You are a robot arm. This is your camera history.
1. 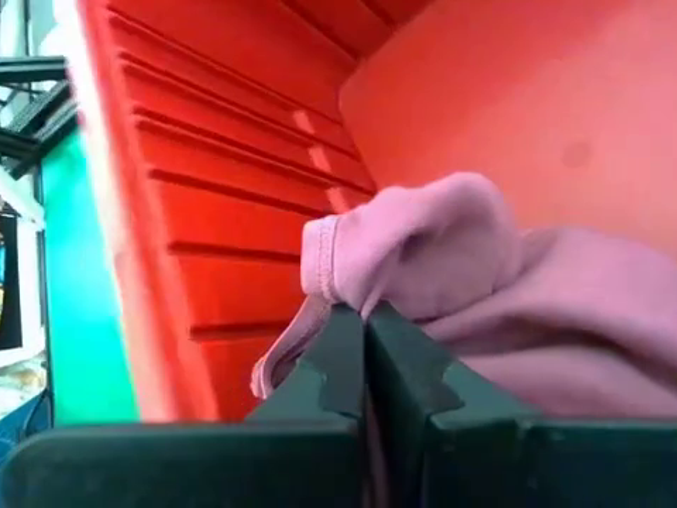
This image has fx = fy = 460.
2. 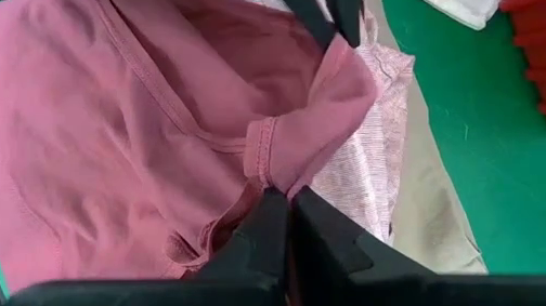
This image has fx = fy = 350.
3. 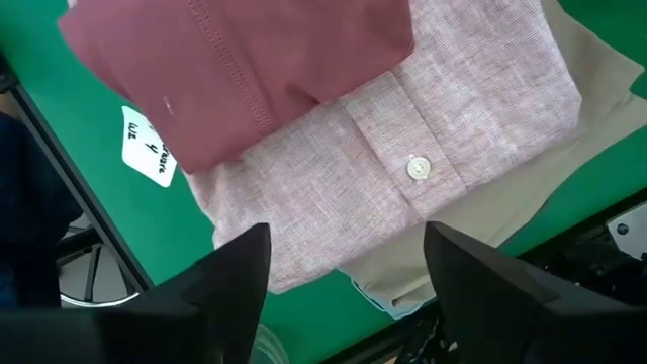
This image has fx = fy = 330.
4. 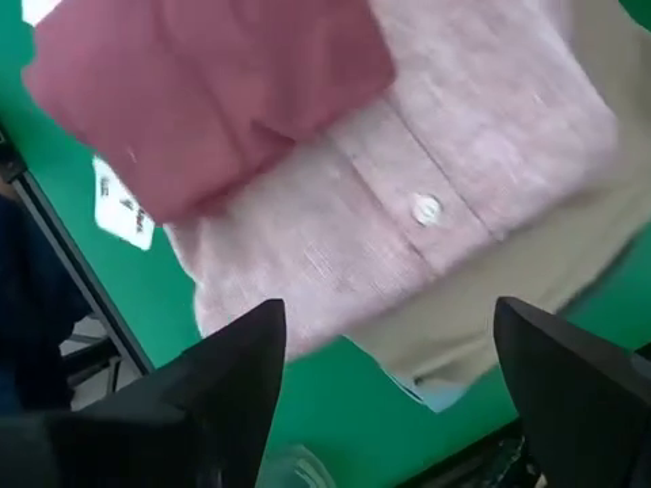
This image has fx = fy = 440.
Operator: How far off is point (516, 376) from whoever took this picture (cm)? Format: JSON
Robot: {"answer_cm": 10.0}
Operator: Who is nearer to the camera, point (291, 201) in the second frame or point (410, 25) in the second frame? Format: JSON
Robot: {"answer": "point (291, 201) in the second frame"}
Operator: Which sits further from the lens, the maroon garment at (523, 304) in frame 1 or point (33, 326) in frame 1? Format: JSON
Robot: {"answer": "point (33, 326) in frame 1"}
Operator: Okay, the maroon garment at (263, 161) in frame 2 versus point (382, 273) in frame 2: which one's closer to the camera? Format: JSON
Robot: {"answer": "point (382, 273) in frame 2"}
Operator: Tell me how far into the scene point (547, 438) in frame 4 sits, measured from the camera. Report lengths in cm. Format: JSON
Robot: {"answer_cm": 8.7}
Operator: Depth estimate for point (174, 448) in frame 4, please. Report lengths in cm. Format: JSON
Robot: {"answer_cm": 5.3}
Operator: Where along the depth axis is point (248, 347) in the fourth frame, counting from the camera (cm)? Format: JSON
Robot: {"answer_cm": 7.7}
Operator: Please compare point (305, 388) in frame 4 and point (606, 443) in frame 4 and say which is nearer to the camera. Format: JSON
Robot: {"answer": "point (606, 443) in frame 4"}
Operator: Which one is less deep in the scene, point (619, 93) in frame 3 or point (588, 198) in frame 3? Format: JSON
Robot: {"answer": "point (619, 93) in frame 3"}
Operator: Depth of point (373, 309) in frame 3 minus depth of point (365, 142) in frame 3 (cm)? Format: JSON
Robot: {"answer_cm": 14.3}
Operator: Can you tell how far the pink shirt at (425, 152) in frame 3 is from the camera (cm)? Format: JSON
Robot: {"answer_cm": 18.3}
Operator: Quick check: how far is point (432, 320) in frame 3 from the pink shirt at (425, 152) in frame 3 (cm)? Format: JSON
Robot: {"answer_cm": 18.8}
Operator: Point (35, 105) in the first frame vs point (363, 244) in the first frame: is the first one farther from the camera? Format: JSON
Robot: {"answer": true}
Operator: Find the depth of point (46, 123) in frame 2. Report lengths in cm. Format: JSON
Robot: {"answer_cm": 17.6}
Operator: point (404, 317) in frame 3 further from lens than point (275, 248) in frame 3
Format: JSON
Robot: {"answer": true}
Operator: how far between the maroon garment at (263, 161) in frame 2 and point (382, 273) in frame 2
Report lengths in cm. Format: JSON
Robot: {"answer_cm": 5.5}
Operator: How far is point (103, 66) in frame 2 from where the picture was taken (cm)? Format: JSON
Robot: {"answer_cm": 16.2}
